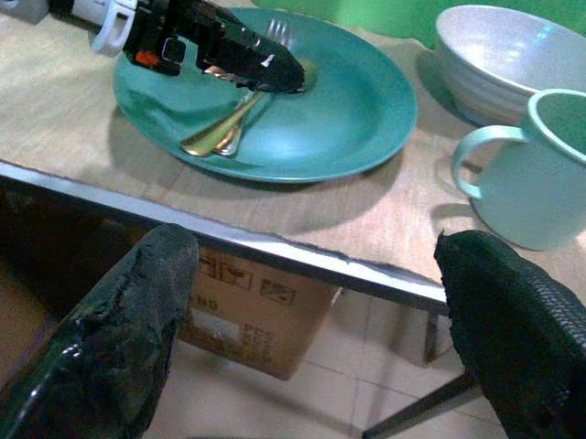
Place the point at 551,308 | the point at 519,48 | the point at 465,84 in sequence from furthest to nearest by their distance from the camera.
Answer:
the point at 519,48 → the point at 465,84 → the point at 551,308

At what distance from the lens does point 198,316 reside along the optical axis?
716 mm

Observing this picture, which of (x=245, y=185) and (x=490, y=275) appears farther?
(x=245, y=185)

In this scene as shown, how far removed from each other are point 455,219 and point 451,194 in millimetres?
24

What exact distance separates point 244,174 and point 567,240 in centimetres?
21.7

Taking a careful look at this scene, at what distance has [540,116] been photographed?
0.812 ft

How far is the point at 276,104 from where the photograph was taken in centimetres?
31.1

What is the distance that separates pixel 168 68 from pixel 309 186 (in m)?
0.118

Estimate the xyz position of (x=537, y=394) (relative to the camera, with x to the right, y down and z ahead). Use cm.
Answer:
(4.2, 3.0, 6.2)

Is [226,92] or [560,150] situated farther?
[226,92]

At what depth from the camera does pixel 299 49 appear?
354 millimetres

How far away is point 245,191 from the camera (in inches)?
9.92

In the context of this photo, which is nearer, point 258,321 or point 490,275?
point 490,275

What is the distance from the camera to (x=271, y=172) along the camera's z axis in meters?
0.237

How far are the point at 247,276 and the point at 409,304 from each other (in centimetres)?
32.6

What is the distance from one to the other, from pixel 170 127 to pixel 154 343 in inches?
8.99

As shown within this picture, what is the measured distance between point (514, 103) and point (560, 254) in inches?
4.67

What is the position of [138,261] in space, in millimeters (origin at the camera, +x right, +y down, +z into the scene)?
(-31, 9, 75)

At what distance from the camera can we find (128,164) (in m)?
0.255

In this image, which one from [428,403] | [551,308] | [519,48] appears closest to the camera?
[551,308]

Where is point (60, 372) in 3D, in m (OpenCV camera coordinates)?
(-0.033, 0.022, 0.052)

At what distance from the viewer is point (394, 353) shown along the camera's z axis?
0.850 meters

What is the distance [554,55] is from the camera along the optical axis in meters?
0.355
